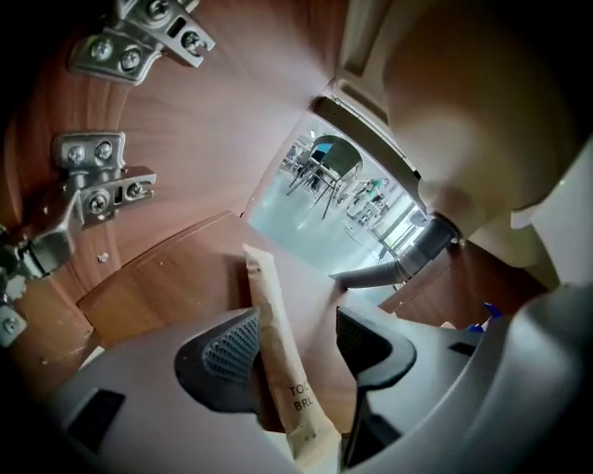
Pixel (259, 165) closer than pixel (208, 267)?
(A) Yes
(B) No
Answer: (B)
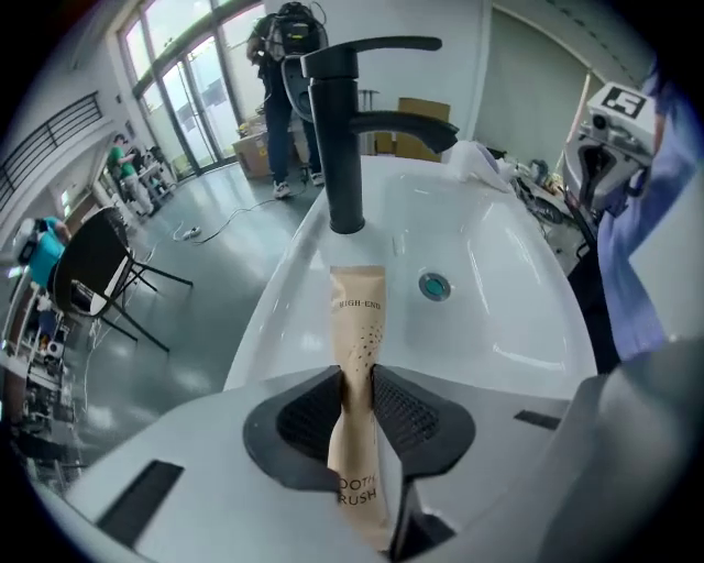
Pixel (276, 144) closer than the faucet at (341, 132)?
(A) No
(B) Yes
Answer: (A)
